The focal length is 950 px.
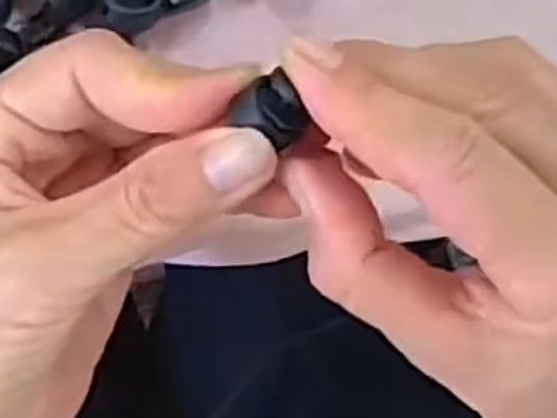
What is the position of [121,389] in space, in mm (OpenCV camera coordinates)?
(-74, 85, 465)

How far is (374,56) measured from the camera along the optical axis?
0.720 ft

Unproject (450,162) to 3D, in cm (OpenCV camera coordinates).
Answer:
(3.6, -1.0, 19.8)

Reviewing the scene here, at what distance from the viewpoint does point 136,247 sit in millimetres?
222

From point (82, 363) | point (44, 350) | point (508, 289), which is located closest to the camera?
point (508, 289)

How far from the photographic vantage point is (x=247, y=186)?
22.2 centimetres

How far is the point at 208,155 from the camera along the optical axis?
221 millimetres

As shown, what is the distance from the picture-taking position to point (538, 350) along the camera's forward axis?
8.33 inches

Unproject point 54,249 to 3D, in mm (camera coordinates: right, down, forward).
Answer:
(-50, 9, 219)

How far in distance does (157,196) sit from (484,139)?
0.246 ft

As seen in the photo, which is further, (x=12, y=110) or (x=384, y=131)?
(x=12, y=110)

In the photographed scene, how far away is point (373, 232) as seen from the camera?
22.4cm

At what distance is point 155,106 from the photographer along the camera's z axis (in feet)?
0.736

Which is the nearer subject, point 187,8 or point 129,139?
point 129,139

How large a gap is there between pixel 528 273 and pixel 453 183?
0.025 metres

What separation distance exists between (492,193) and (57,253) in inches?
3.85

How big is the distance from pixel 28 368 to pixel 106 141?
60 millimetres

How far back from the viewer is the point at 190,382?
0.462 metres

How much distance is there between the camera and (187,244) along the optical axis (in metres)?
0.320

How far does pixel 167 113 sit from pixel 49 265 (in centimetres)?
4.3

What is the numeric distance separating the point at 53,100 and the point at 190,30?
0.075 metres

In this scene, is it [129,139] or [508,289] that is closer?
[508,289]

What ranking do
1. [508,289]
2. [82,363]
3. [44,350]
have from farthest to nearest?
1. [82,363]
2. [44,350]
3. [508,289]
